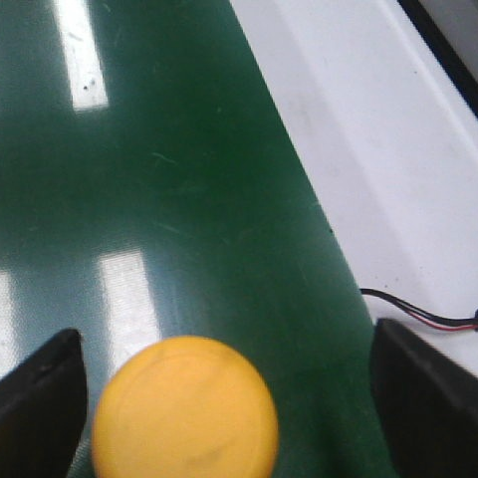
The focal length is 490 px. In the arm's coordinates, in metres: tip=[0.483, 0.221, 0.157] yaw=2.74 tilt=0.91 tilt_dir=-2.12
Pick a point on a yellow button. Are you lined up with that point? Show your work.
Yellow button: pixel (185, 410)
Going straight down, the gripper lands at: (236, 362)
Gap right in the picture ≈ -0.012 m
Gap up in the picture ≈ -0.012 m
Picture right, in the arm's axes = (cos(yaw), sin(yaw)) = (cos(2.74), sin(2.74)) = (-0.920, 0.391)
Picture up, in the arm's axes = (-sin(yaw), cos(yaw)) = (-0.391, -0.920)
Move = gap right * picture right + gap up * picture up = -0.012 * (-0.920, 0.391) + (-0.012) * (-0.391, -0.920) = (0.016, 0.006) m
Target = tip + move = (0.483, 0.221) + (0.016, 0.006) = (0.499, 0.227) m
Length of the move = sqrt(0.016^2 + 0.006^2) = 0.017 m
Lined up (within 0.02 m)? 0.017 < 0.02, so yes
